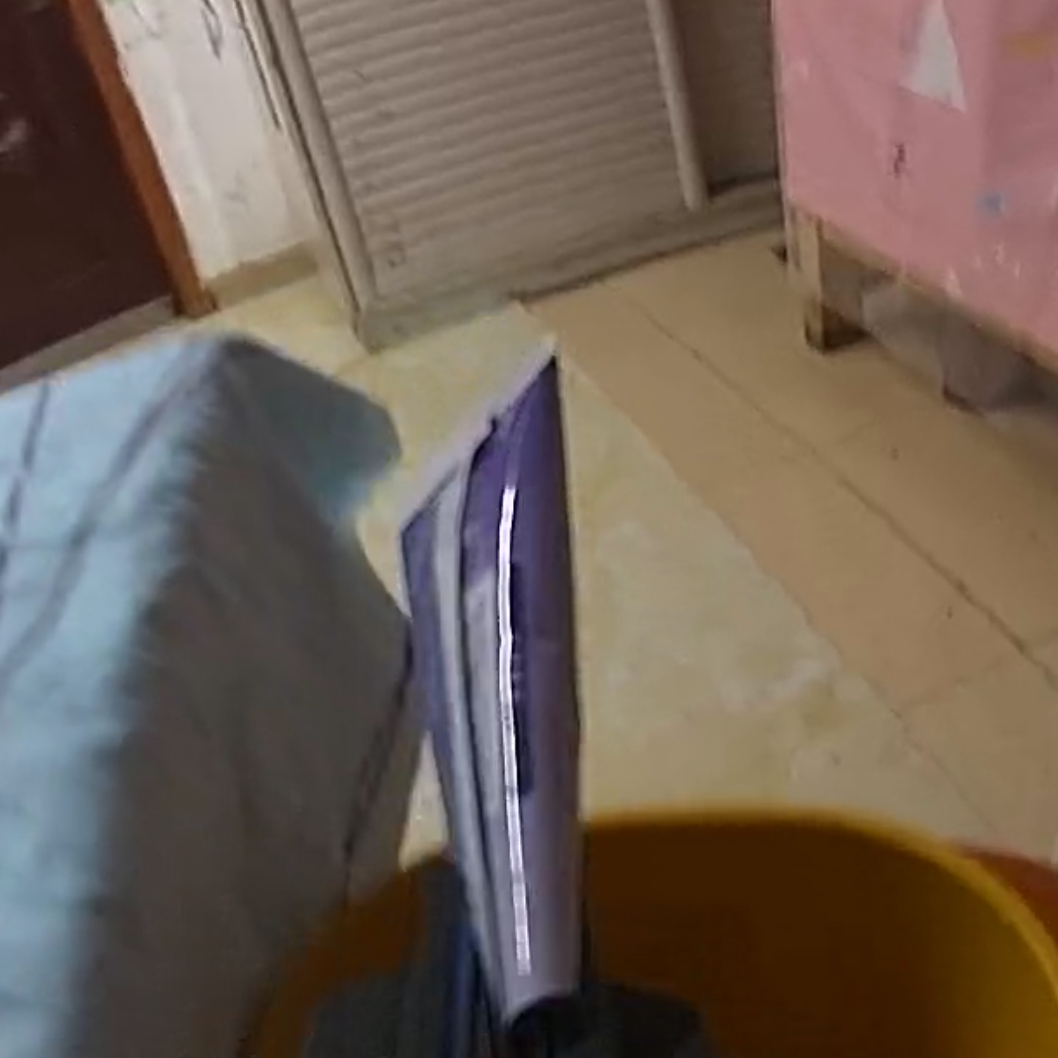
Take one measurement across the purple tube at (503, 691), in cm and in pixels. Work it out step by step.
Physical size ≈ 1.8 cm
Edge pixels: (422, 697), (576, 687)
Apparent size = sqrt((576 - 422)^2 + (697 - 687)^2) = 154 px
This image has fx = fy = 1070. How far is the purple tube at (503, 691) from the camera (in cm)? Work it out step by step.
Distance from the camera = focal length * physical size / apparent size = 1070 * 1.8 / 154 = 12.5 cm
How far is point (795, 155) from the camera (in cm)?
146.6
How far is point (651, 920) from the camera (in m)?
0.319
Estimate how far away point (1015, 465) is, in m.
1.380
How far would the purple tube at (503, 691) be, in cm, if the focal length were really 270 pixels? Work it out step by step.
Distance from the camera = focal length * physical size / apparent size = 270 * 1.8 / 154 = 3.2 cm
